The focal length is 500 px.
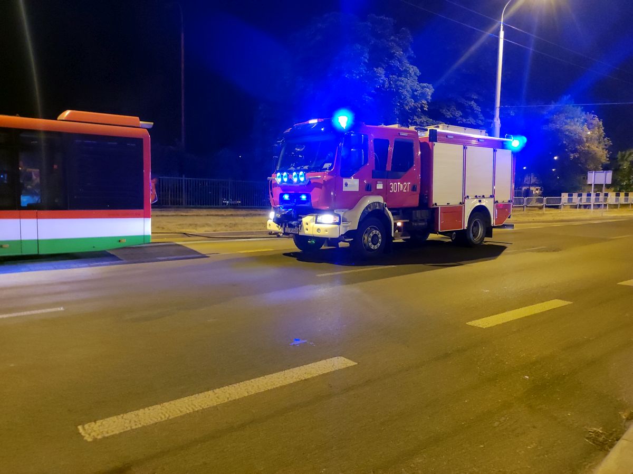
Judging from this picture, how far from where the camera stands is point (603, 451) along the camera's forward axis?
11.4ft

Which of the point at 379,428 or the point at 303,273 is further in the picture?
the point at 303,273

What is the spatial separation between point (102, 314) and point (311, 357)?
3.25 meters

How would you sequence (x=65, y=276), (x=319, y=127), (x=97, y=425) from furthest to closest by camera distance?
(x=319, y=127) > (x=65, y=276) > (x=97, y=425)

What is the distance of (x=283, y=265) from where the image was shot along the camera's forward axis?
10.8 m

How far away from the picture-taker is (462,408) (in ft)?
13.5

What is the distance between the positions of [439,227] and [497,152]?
350cm

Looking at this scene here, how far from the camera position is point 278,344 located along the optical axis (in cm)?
559

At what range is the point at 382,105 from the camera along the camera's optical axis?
72.0ft

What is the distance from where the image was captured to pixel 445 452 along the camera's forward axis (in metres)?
3.44

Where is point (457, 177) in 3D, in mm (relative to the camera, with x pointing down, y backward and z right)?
(-1634, -13727, 3885)

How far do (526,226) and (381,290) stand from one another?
1898 cm

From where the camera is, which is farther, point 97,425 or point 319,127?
point 319,127

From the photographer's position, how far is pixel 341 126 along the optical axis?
1085 cm

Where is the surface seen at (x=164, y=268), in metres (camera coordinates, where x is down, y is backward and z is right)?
(0.67, -10.41, -3.18)

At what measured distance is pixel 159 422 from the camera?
3766mm

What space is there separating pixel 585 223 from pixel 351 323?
2506 cm

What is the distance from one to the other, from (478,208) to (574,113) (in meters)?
33.8

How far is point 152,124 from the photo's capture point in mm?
12039

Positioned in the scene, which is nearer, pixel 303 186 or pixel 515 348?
pixel 515 348

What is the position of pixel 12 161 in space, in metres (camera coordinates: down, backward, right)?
(-1.53, -10.09, -6.15)

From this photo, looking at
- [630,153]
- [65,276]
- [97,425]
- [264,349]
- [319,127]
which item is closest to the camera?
[97,425]

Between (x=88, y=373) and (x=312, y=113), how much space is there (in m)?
18.8
